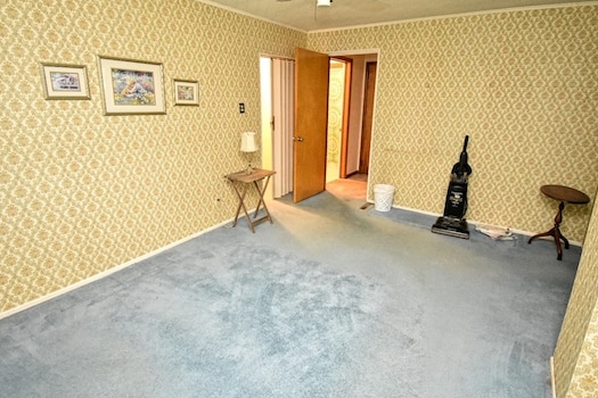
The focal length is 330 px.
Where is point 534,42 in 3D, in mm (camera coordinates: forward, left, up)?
(3417, -2513, 1672)

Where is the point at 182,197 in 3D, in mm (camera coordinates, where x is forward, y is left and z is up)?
(3477, 1233, 23)

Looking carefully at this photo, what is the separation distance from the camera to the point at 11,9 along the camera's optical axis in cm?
211

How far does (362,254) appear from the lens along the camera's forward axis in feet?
11.1

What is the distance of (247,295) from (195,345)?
0.61 meters

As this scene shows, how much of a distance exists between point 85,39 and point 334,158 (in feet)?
16.6

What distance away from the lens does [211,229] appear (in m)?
3.88

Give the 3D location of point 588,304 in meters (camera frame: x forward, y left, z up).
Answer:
(1.55, -1.37, -0.50)

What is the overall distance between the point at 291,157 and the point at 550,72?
3.44m

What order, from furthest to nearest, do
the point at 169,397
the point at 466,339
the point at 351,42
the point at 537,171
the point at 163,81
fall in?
the point at 351,42, the point at 537,171, the point at 163,81, the point at 466,339, the point at 169,397

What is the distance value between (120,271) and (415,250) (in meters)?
2.88

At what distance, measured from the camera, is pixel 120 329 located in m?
2.26

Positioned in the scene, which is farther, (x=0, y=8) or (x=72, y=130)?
(x=72, y=130)

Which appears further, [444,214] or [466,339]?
[444,214]

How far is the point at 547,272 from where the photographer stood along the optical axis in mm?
3078

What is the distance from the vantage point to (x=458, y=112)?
401 centimetres

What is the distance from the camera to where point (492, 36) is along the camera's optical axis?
3607 millimetres

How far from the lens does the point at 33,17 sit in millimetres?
2201

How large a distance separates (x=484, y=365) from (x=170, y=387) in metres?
1.84

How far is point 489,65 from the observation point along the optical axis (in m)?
3.71

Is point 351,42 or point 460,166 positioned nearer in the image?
point 460,166

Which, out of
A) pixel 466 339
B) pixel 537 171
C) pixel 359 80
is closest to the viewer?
pixel 466 339

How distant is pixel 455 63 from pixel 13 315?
16.1ft
